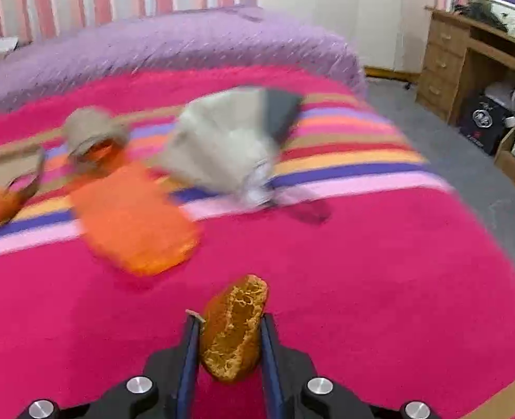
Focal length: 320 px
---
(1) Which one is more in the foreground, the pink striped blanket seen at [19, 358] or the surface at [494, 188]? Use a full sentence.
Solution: Comparing the pink striped blanket seen at [19, 358] and the surface at [494, 188], the smaller distance from the camera belongs to the pink striped blanket seen at [19, 358].
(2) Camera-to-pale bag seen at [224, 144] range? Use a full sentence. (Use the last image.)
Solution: The camera sees the pale bag seen at [224, 144] at a depth of 211 millimetres.
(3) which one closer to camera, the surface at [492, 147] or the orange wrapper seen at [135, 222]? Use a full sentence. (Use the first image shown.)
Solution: Comparing how far the surface at [492, 147] and the orange wrapper seen at [135, 222] are from the camera, the nearer is the orange wrapper seen at [135, 222].
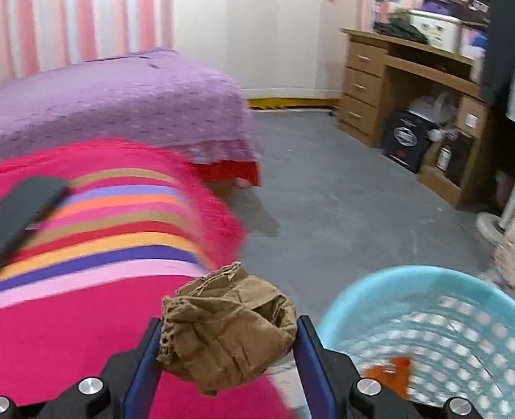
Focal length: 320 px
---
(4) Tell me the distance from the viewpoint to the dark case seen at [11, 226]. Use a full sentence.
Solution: As far as I can tell, the dark case seen at [11, 226] is 242 millimetres from the camera.
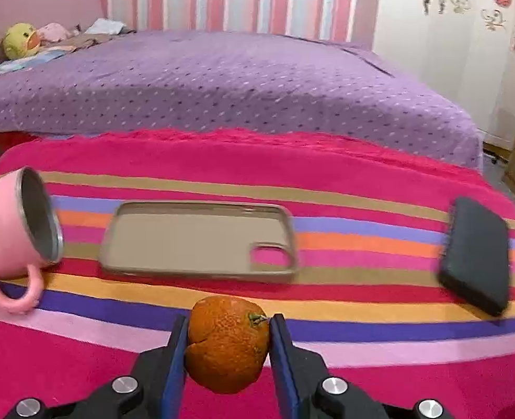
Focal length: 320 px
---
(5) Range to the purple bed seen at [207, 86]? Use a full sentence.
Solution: The distance between the lens and the purple bed seen at [207, 86] is 859 millimetres.
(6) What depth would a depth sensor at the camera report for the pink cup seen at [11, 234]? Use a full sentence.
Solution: The scene depth at the pink cup seen at [11, 234] is 165 millimetres.
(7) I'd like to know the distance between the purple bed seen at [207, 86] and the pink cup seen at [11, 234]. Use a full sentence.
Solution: The estimated distance from the pink cup seen at [11, 234] to the purple bed seen at [207, 86] is 783 millimetres.
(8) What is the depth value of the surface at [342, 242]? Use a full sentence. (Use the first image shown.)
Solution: The camera is separated from the surface at [342, 242] by 189 millimetres.
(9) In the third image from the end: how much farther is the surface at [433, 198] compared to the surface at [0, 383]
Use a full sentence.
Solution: The surface at [433, 198] is farther from the camera than the surface at [0, 383] by 127 millimetres.
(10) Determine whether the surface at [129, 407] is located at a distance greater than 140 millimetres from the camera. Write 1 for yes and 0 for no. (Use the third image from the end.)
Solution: 0
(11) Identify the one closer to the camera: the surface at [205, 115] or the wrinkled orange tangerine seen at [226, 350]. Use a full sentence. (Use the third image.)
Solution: For the surface at [205, 115] versus the wrinkled orange tangerine seen at [226, 350], closer to the camera is the wrinkled orange tangerine seen at [226, 350].
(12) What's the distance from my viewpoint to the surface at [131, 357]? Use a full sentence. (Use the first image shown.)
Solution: Along the camera's viewing axis, the surface at [131, 357] is 127 millimetres out.
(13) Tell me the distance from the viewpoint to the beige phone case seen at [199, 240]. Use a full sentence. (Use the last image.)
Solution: The beige phone case seen at [199, 240] has a depth from the camera of 247 millimetres.
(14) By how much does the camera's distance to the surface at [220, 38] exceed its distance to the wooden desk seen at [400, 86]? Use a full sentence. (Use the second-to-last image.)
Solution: From the camera, the surface at [220, 38] is more distant than the wooden desk seen at [400, 86] by 331 millimetres.
